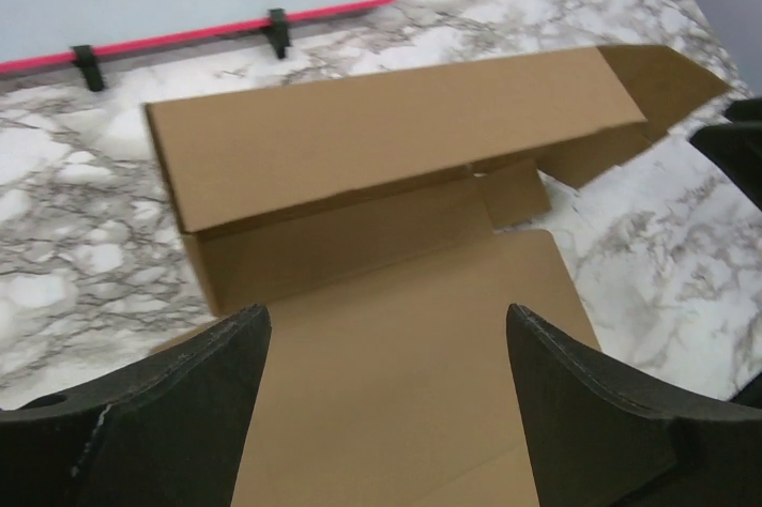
(1) Which direction should the gripper move sideways to give the box at (349, 181) a wide berth?
Solution: Right
(2) In the frame, is the whiteboard at (15, 30) to the right or to the left of the box at (349, 181)?
Solution: Left
(3) Seen from the camera, does the whiteboard at (15, 30) appear farther or closer than the box at (349, 181)?
Solution: Farther
(4) vertically in the picture, does the whiteboard at (15, 30) go down or up to reach the box at (349, 181)?
Solution: Down
